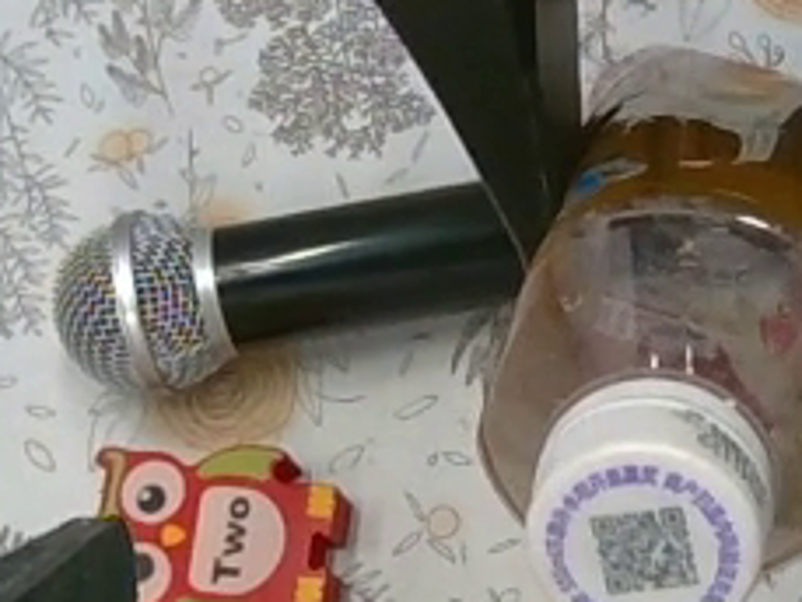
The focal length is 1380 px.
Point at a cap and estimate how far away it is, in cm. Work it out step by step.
Pixel: (653, 484)
Endpoints: (530, 509), (772, 509)
Size in the image = 772 - 530 = 242 px
Actual size ≈ 2.9 cm
Depth = focal length × actual size / size in the image = 1380 × 2.9 / 242 = 16.5 cm
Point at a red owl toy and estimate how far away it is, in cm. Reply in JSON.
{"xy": [232, 530], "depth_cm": 36.9}
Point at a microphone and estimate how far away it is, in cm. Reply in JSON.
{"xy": [155, 302], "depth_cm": 36.0}
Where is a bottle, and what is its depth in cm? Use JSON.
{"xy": [691, 383], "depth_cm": 17.8}
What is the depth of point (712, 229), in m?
0.195
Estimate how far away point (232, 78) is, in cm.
43.3
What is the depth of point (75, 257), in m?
0.368
